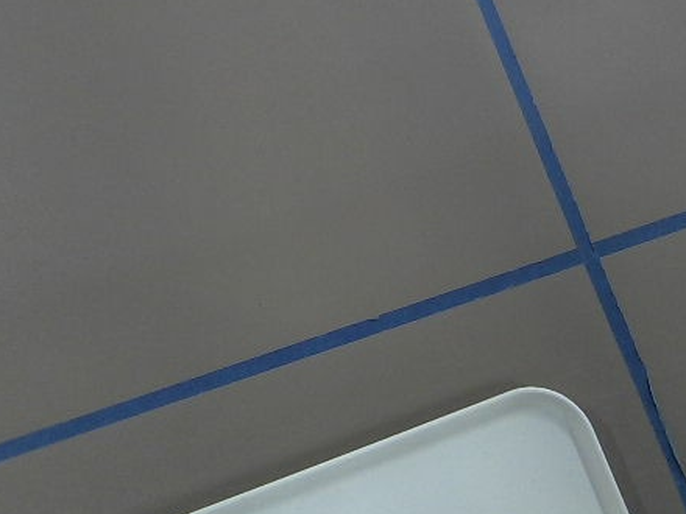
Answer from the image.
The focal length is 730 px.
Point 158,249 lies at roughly 45 cm from the camera.
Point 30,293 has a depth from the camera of 45 cm.
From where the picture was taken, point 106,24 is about 49 cm away.
